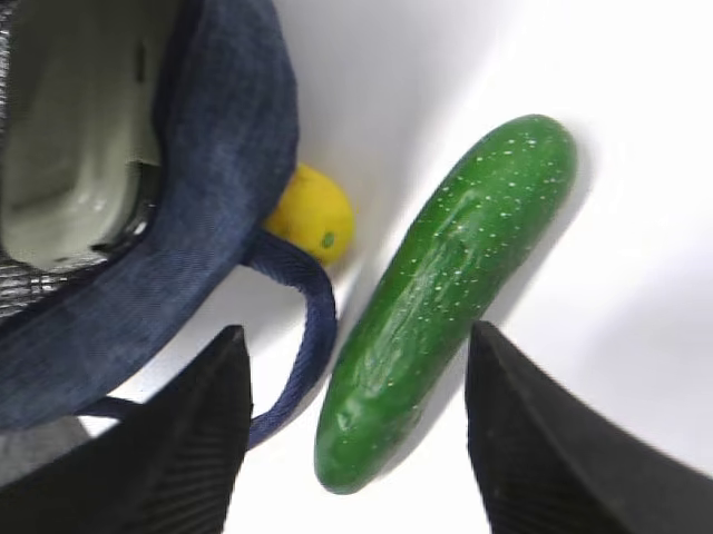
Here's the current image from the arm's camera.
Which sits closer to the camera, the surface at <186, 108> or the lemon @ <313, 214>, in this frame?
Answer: the surface at <186, 108>
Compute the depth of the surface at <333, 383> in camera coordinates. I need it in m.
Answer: 0.227 m
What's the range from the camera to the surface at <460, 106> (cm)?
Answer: 24.1 cm
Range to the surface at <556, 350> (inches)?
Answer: 8.7 in
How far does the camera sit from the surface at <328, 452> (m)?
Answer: 0.227 m
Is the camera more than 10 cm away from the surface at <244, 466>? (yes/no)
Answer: yes
